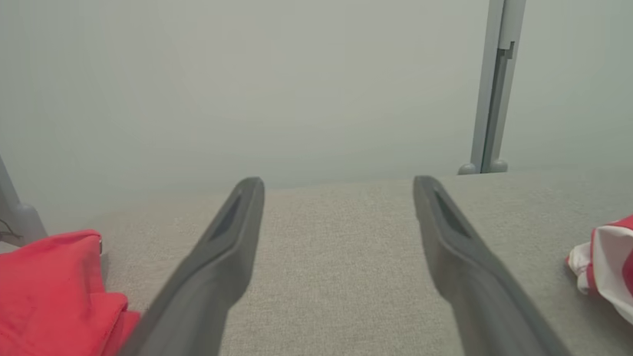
What's the z-distance of the spot at <582, 47> from the camera? 28.0in.
What's the z-distance of the spot at <315, 321> from the camera? 12.2in.
What's the z-distance of the spot at <631, 275> from the camera? 9.9in.
What's the z-distance of the spot at <209, 163> from the camera? 30.9in.
What's the z-distance of the spot at <628, 12> from the camera? 26.7in.
What's the z-distance of the spot at <310, 170> from the camera? 31.7in.
How far is the spot at <315, 321> to the spot at <489, 317>? 10.3in.
Can you tell how far the spot at <489, 317> is from the camera? 2.5in.
